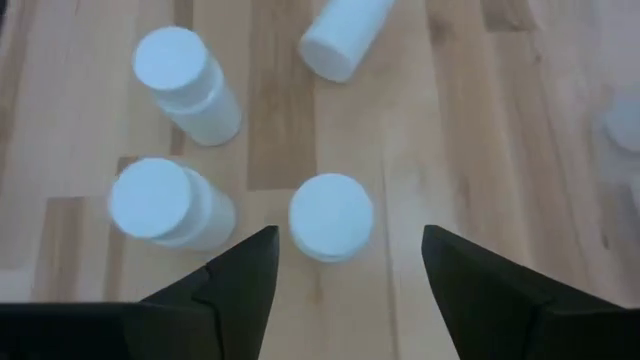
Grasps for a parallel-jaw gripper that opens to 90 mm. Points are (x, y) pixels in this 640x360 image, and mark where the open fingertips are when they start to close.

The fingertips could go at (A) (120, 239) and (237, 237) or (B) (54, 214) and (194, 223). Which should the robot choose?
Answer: A

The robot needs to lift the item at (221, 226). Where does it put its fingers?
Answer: [[156, 265], [209, 156]]

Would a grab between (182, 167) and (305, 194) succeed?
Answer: No

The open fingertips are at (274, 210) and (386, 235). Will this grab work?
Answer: Yes

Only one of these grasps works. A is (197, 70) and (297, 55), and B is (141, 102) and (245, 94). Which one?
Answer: B

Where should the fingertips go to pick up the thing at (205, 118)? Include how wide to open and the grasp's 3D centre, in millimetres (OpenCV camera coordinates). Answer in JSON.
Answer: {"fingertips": [[148, 122], [238, 63]], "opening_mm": 61, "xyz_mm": [-72, -52, 185]}

